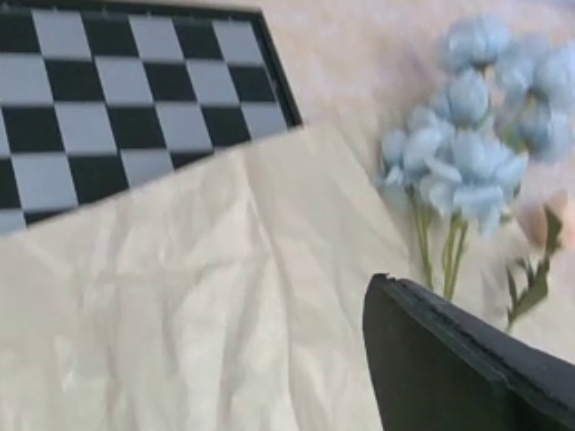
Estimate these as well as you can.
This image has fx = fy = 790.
camera to the point at column 294, row 310 distance pls
Measure in millimetres. Number only.
481
From this vantage point, how far off is the point at column 470, row 185? Measure in millimetres. Number only.
593
Which one is less deep in the scene, the point at column 349, row 379 or the point at column 410, row 236?
point at column 349, row 379
delta depth the point at column 354, row 127 vs the point at column 225, row 136? Measure in millimetres. Number only.
110
